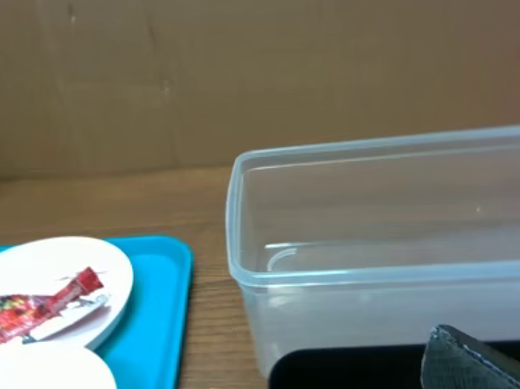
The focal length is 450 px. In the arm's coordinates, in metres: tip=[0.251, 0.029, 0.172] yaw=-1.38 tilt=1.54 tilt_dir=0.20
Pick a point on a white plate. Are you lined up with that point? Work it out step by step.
White plate: at (25, 270)
Spot straight below the gripper: below the picture
Gap right in the picture ≈ -0.202 m
Gap up in the picture ≈ 0.281 m
Picture right, in the arm's axes = (cos(yaw), sin(yaw)) = (cos(-1.38), sin(-1.38)) = (0.190, -0.982)
Picture up, in the arm's axes = (-sin(yaw), cos(yaw)) = (0.982, 0.190)
Move = gap right × picture right + gap up × picture up = -0.202 × (0.190, -0.982) + 0.281 × (0.982, 0.190) = (0.238, 0.252) m
Target = tip + move = (0.251, 0.029) + (0.238, 0.252) = (0.489, 0.281) m
Length of the move = √(0.238² + 0.252²) = 0.347 m
Lined up (within 0.02 m)? 0.347 ≥ 0.02, so no
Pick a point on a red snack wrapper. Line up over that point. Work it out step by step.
Red snack wrapper: at (10, 314)
Spot straight below the gripper: below the picture
Gap right in the picture ≈ -0.183 m
Gap up in the picture ≈ 0.207 m
Picture right, in the arm's axes = (cos(yaw), sin(yaw)) = (cos(-1.38), sin(-1.38)) = (0.190, -0.982)
Picture up, in the arm's axes = (-sin(yaw), cos(yaw)) = (0.982, 0.190)
Move = gap right × picture right + gap up × picture up = -0.183 × (0.190, -0.982) + 0.207 × (0.982, 0.190) = (0.169, 0.219) m
Target = tip + move = (0.251, 0.029) + (0.169, 0.219) = (0.420, 0.248) m
Length of the move = √(0.169² + 0.219²) = 0.277 m
Lined up before the move (within 0.02 m)? 0.277 ≥ 0.02, so no
